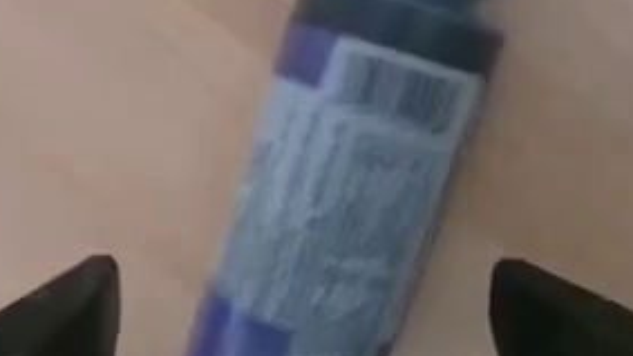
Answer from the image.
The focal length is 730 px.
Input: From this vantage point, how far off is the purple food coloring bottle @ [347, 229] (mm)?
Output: roughly 109 millimetres
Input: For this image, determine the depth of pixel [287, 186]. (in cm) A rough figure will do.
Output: roughly 11 centimetres
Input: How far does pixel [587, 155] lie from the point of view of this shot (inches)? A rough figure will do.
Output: roughly 5 inches
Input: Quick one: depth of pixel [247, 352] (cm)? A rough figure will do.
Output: roughly 11 centimetres
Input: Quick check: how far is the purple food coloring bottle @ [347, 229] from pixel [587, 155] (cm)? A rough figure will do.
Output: roughly 5 centimetres
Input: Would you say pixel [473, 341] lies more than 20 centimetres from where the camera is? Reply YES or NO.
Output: NO
